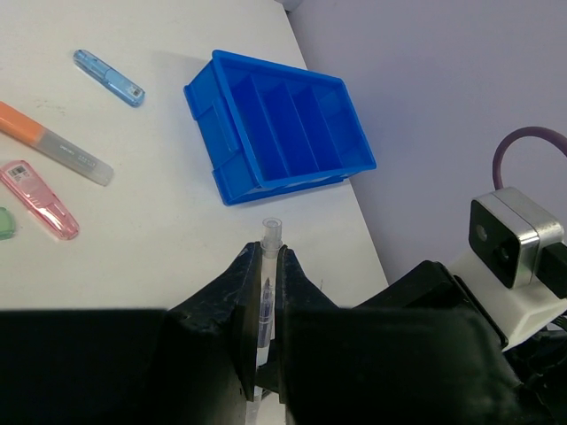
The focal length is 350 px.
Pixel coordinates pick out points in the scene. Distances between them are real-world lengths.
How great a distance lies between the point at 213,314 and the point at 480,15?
2.444 ft

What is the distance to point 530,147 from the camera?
0.59 m

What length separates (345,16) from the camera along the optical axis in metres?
0.76

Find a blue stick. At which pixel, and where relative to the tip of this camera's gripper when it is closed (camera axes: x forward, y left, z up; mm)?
[109, 77], offset (265, 203, 183)

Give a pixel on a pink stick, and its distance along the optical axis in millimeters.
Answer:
(40, 199), 322 millimeters

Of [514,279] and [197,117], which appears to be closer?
[514,279]

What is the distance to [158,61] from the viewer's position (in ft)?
1.61

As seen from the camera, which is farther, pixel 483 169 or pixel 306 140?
pixel 483 169

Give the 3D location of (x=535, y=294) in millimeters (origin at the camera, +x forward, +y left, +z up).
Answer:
(177, -130, -41)

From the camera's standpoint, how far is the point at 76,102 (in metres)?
0.39

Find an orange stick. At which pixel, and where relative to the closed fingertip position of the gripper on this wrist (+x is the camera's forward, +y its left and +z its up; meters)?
(54,146), offset (0.193, 0.222, 0.085)

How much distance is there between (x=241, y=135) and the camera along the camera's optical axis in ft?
1.45

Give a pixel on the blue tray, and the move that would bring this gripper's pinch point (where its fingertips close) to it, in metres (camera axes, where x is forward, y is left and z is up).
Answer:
(278, 124), offset (0.468, 0.003, 0.179)

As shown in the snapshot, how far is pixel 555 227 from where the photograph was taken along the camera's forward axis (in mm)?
165

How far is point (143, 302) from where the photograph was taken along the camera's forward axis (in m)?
0.37

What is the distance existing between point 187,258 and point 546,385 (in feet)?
1.17

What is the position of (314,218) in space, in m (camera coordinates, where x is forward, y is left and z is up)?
(0.634, -0.056, -0.005)

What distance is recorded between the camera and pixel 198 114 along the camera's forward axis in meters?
0.50

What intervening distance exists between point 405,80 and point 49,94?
0.62 metres

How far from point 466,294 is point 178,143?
0.40 meters

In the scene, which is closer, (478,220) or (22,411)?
(22,411)
